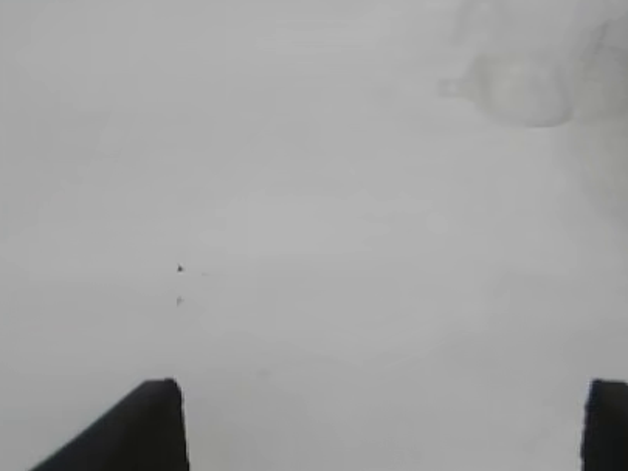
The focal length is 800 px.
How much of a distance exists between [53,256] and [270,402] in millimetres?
140

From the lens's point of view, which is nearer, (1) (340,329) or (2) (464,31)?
(1) (340,329)

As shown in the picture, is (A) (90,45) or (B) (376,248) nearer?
(B) (376,248)

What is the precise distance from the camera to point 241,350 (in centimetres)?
38.0

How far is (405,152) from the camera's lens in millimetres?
448

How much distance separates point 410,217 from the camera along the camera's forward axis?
42.1 cm

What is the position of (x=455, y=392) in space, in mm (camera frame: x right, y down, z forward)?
(64, 72, 360)

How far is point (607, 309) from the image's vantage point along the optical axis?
1.249 ft

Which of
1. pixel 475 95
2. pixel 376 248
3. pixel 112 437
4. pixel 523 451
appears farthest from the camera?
pixel 475 95

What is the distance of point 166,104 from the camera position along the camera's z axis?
48.0cm

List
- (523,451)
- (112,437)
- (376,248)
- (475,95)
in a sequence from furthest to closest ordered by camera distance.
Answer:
(475,95), (376,248), (523,451), (112,437)

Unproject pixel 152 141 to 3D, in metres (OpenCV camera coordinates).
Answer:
(-0.090, -0.053, 0.462)

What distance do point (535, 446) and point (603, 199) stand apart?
150mm

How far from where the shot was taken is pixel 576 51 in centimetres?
48.9

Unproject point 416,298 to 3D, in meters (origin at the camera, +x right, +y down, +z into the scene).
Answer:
(0.050, 0.031, 0.391)

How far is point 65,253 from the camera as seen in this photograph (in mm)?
420

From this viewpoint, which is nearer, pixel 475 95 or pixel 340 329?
pixel 340 329

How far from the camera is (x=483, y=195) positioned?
1.402 feet

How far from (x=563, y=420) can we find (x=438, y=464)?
60mm

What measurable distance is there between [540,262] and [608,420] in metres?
0.301

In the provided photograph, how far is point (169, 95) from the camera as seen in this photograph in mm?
484

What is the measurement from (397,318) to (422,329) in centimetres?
1.3

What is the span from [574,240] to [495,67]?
0.442 ft
